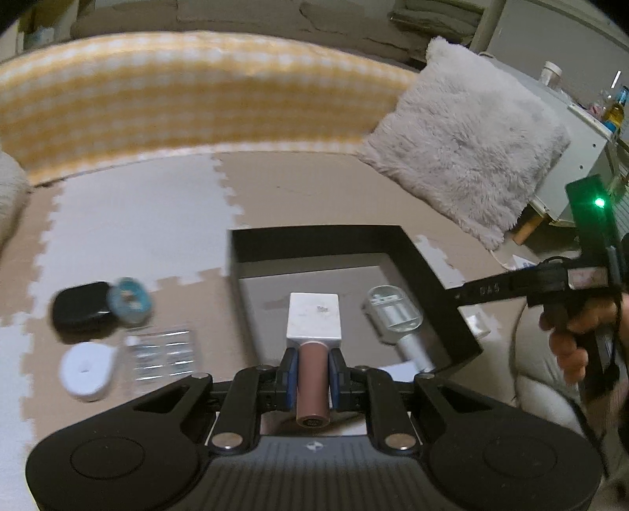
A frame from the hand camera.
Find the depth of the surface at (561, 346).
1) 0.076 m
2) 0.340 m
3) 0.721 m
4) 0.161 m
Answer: 4) 0.161 m
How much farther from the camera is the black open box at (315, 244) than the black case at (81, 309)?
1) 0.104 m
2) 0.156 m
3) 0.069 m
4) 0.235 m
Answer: 1) 0.104 m
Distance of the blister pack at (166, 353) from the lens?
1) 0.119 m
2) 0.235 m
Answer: 2) 0.235 m
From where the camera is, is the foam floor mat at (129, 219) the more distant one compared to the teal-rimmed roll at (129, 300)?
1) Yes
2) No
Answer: 1) Yes
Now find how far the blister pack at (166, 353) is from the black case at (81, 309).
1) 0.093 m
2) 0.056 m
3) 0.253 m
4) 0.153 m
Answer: 1) 0.093 m
